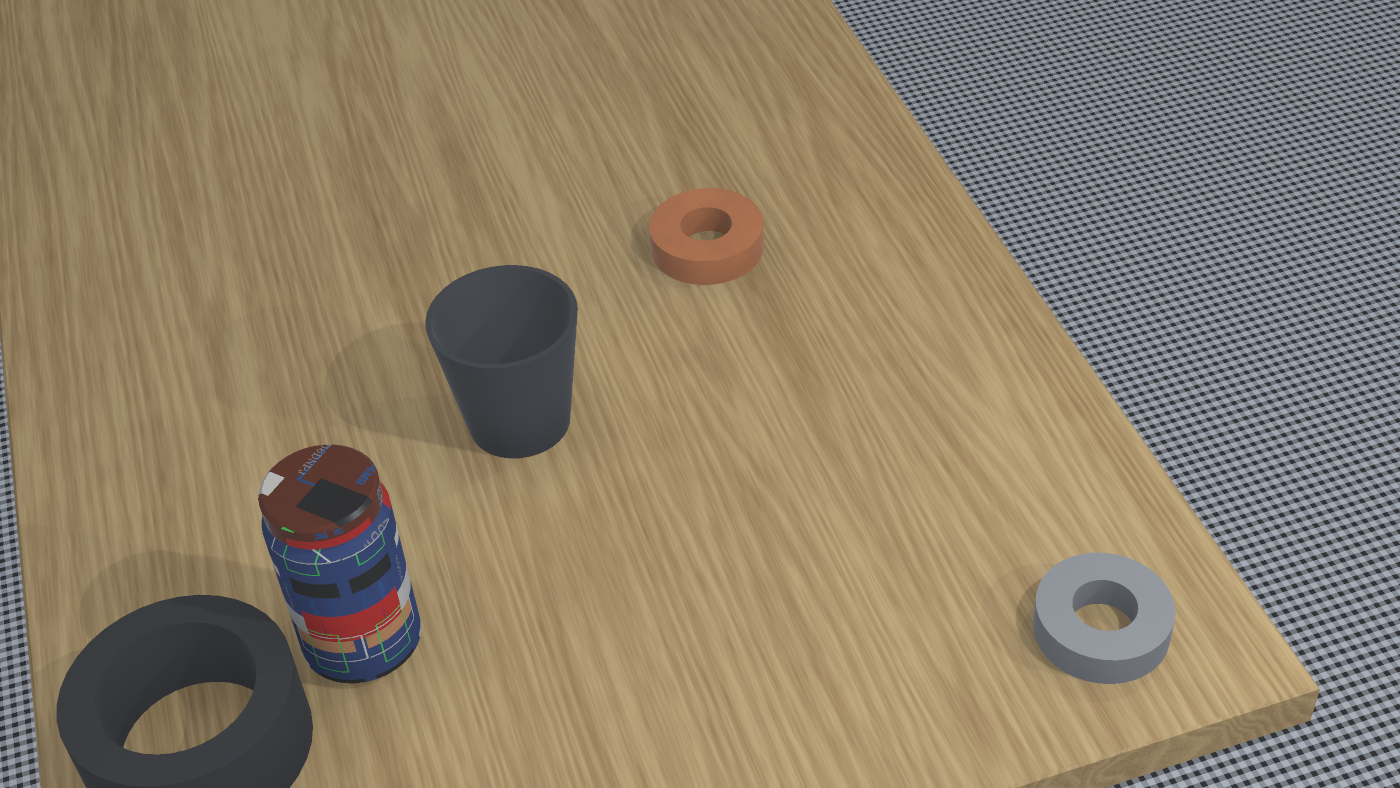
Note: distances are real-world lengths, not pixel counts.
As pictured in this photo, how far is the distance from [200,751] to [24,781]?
1.242 metres

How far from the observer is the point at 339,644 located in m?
0.899

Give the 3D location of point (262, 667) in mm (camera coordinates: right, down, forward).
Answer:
(-207, 129, 878)

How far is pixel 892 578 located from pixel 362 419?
0.320 metres

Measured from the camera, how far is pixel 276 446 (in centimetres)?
104.9

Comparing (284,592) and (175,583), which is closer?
(284,592)

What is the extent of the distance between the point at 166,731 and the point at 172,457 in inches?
7.48

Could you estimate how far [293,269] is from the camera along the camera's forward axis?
1.159 m

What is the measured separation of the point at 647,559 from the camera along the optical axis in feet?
3.202

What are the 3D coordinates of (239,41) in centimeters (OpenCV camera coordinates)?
(-33.3, -25.5, 134.3)

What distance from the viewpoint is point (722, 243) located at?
1126 millimetres

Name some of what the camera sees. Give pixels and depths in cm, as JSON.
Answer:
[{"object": "jar", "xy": [340, 563], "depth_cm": 85.9}]

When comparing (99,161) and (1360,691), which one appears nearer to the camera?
(99,161)

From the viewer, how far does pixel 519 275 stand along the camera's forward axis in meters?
1.025

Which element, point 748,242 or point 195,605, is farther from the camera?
point 748,242

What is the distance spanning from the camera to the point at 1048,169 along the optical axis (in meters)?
2.603

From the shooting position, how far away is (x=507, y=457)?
1033 mm

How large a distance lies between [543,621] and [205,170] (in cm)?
46.3
